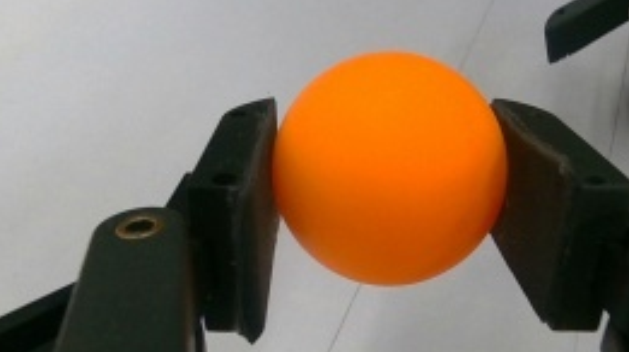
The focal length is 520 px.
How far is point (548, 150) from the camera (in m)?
0.070
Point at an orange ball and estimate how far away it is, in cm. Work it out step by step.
Pixel: (389, 145)
Edges: (273, 167), (504, 167)
Size in the image = 504 − 273 = 231 px
Physical size ≈ 3.4 cm
Distance from the camera = focal length × physical size ÷ size in the image = 520 × 3.4 ÷ 231 = 7.7 cm
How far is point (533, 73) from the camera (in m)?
0.317
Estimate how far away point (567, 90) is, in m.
0.312
